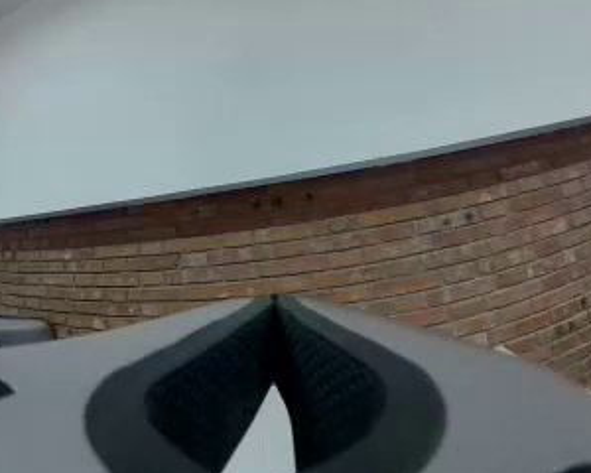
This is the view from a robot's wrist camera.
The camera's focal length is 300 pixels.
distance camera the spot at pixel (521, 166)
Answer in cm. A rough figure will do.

97 cm.

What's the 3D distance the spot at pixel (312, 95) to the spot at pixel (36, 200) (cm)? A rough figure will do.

130 cm.

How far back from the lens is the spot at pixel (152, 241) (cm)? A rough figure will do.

113 cm.

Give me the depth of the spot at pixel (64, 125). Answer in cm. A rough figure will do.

110 cm.

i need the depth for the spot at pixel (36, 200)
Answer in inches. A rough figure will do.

43 in.

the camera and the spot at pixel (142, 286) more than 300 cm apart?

Nope.

